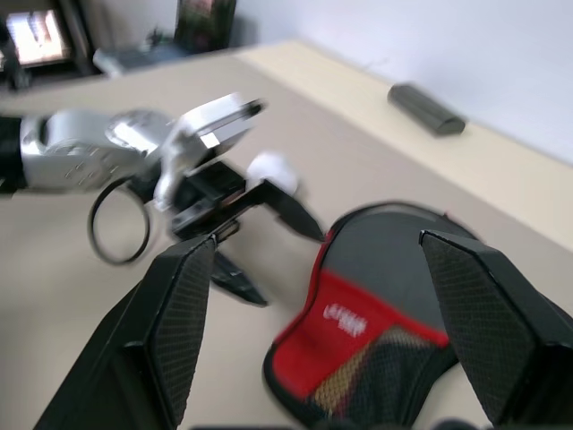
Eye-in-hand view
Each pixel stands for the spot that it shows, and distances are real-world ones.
The vector from the point at <170, 185> to the point at <224, 221> has a length of 5.1 centimetres.
The vector from the point at <351, 374> to the white pom-pom at <271, 170> has a length of 25.8 centimetres.
The vector from the point at <364, 331> to the point at <100, 149> has a length of 28.1 centimetres.
The vector from the point at <193, 209> to the point at <374, 307> has a length of 19.9 centimetres.
Comparing the point at <374, 307> with the point at <224, 221>, the object at greater depth is the point at <374, 307>.
